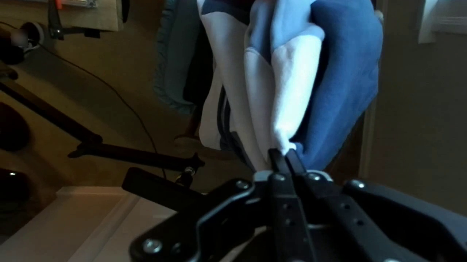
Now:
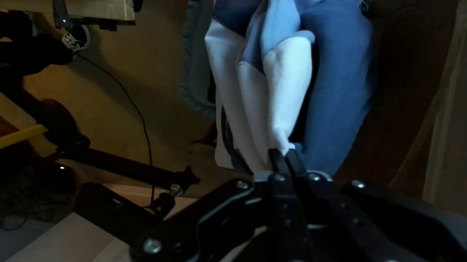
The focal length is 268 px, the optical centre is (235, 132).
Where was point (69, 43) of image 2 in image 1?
[20, 42]
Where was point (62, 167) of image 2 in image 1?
[12, 173]
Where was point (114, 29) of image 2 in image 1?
[98, 36]
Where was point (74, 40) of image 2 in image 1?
[27, 40]
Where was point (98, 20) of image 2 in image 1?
[84, 29]
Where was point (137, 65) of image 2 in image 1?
[99, 65]
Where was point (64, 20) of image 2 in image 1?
[58, 30]
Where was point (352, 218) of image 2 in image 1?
on the gripper
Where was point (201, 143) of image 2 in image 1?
[184, 137]
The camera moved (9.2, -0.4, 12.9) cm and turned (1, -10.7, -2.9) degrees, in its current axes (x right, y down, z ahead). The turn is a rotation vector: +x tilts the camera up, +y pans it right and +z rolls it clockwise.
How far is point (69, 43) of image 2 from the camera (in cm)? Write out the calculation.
Same point in image 1: (20, 42)
Lens distortion: small
Without the rotation = (20, 42) rotated by (-1, 10.7, 2.9) degrees = (97, 49)
Disparity in x = 97 - 69 = 28 px
Pixels from centre = 97 - 235 = -138 px
Depth = (focal length * move right - pixels from centre * move ahead) / disparity = (268 * 9.2 - (-138) * 12.9) / 28 = (2465.6 - (-1780.2)) / 28 = 4245.8 / 28 = 151.6 cm
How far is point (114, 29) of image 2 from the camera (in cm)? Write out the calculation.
Same point in image 1: (98, 36)
Lens distortion: small
Without the rotation = (98, 36) rotated by (-1, 10.7, 2.9) degrees = (161, 43)
Disparity in x = 161 - 114 = 47 px
Pixels from centre = 161 - 235 = -74 px
Depth = (focal length * move right - pixels from centre * move ahead) / disparity = (268 * 9.2 - (-74) * 12.9) / 47 = (2465.6 - (-954.6)) / 47 = 3420.2 / 47 = 72.8 cm
